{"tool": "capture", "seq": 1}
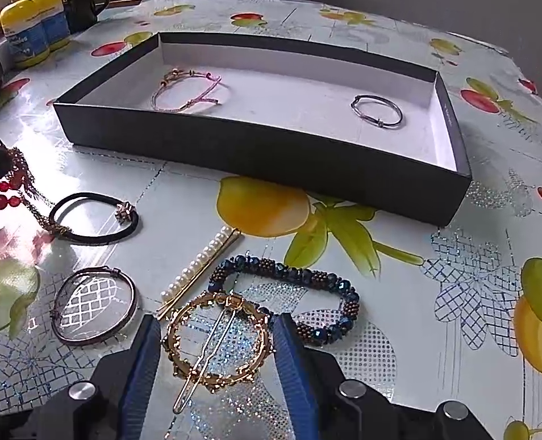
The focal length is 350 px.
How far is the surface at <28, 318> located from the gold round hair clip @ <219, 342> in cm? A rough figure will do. 10cm
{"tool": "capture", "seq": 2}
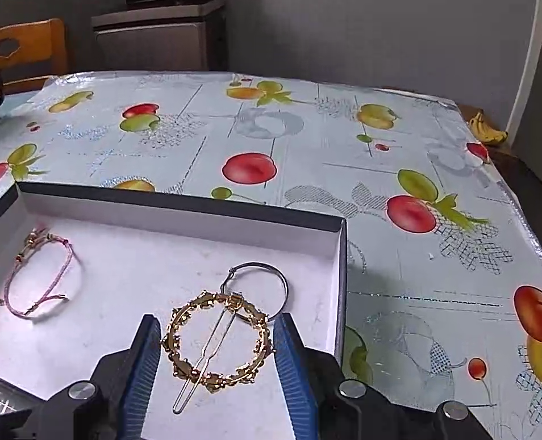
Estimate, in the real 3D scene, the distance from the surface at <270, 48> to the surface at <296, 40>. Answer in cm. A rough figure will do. 11cm
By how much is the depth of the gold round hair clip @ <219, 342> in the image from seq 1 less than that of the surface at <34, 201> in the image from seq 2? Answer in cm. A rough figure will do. 12cm
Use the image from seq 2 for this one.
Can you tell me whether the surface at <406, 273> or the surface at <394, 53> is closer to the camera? the surface at <406, 273>
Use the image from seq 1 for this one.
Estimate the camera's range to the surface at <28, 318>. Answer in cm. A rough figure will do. 14cm
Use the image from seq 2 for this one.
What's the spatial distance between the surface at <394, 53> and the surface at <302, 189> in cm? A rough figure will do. 118cm
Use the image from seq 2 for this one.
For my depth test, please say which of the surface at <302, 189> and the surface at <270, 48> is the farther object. the surface at <270, 48>
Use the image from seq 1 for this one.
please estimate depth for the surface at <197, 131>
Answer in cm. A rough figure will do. 21cm
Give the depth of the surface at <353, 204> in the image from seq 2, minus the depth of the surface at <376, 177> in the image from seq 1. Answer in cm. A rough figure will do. 12cm
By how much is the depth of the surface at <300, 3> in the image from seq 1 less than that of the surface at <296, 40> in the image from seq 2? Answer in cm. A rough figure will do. 65cm
